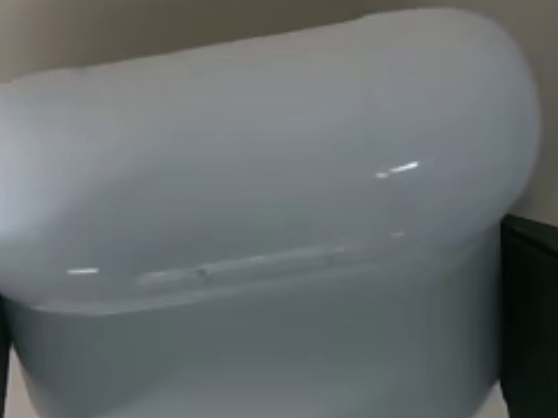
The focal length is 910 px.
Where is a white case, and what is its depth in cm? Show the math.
Position in the image: (243, 255)
Edge pixels: (3, 303), (505, 216)
Apparent size = sqrt((505 - 3)**2 + (303 - 216)**2) = 509 px
True size ~ 4.7 cm
Distance = focal length * true size / apparent size = 910 * 4.7 / 509 = 8.4 cm
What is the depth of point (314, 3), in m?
0.088
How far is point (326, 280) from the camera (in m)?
0.081
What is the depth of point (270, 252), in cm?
7.7
